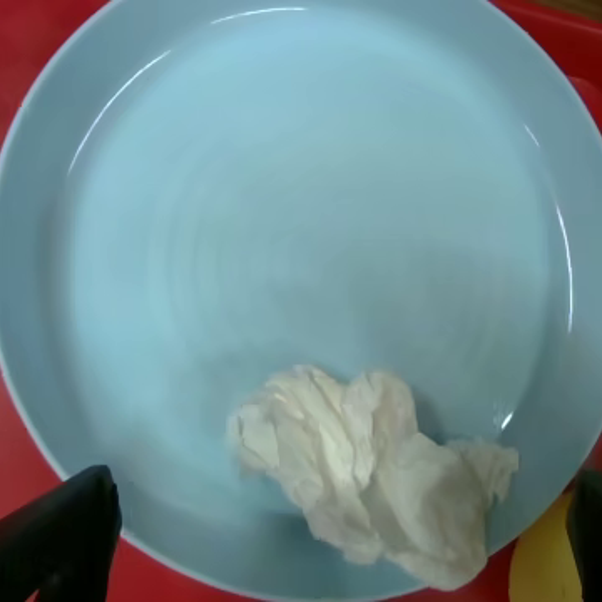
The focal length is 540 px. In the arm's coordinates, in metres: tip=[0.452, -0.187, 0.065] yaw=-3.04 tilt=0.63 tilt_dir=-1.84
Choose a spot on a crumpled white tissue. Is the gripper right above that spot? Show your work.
Crumpled white tissue: pixel (373, 477)
Going straight down, the gripper lands at: (304, 460)
Error right in the image ~ 0.016 m
Error up in the image ~ -0.004 m
Image right, in the arm's axes = (cos(yaw), sin(yaw)) = (cos(-3.04), sin(-3.04)) = (-0.995, -0.101)
Image up, in the arm's axes = (-sin(yaw), cos(yaw)) = (0.101, -0.995)
Move = error right * image right + error up * image up = 0.016 * (-0.995, -0.101) + (-0.004) * (0.101, -0.995) = (-0.016, 0.002) m
New position = tip + move = (0.452, -0.187) + (-0.016, 0.002) = (0.436, -0.185) m
Distance to move = sqrt((-0.016)**2 + 0.002**2) = 0.016 m
Lined up (within 0.02 m)? 0.016 < 0.02, so yes
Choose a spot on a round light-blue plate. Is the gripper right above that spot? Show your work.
Round light-blue plate: pixel (231, 218)
Going straight down, the gripper lands at: (304, 460)
Error right in the image ~ -0.018 m
Error up in the image ~ 0.066 m
Image right, in the arm's axes = (cos(yaw), sin(yaw)) = (cos(-3.04), sin(-3.04)) = (-0.995, -0.101)
Image up, in the arm's axes = (-sin(yaw), cos(yaw)) = (0.101, -0.995)
Move = error right * image right + error up * image up = -0.018 * (-0.995, -0.101) + 0.066 * (0.101, -0.995) = (0.025, -0.064) m
New position = tip + move = (0.452, -0.187) + (0.025, -0.064) = (0.477, -0.251) m
Distance to move = sqrt(0.025**2 + (-0.064)**2) = 0.069 m
Lined up (within 0.02 m)? 0.069 >= 0.02, so no
